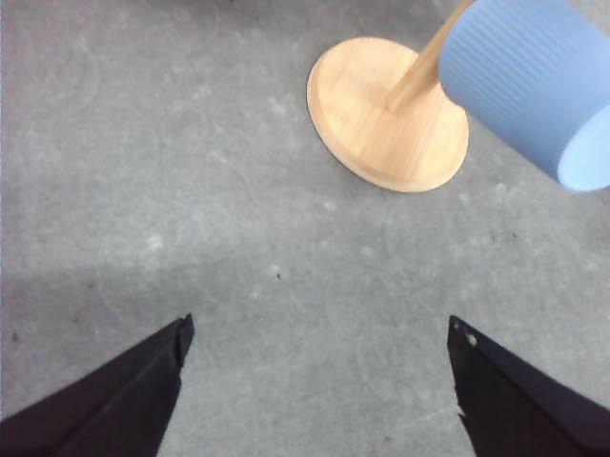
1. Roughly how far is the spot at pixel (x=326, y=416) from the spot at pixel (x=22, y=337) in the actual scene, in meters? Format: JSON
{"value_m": 0.176}
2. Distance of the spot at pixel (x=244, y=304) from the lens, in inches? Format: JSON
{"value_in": 10.9}
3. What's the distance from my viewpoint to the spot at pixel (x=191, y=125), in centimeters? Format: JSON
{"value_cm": 31.4}
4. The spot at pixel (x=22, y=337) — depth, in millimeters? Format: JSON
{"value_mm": 230}
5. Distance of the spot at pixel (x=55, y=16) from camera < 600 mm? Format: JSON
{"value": true}
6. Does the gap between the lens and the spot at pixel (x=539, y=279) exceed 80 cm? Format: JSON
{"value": false}
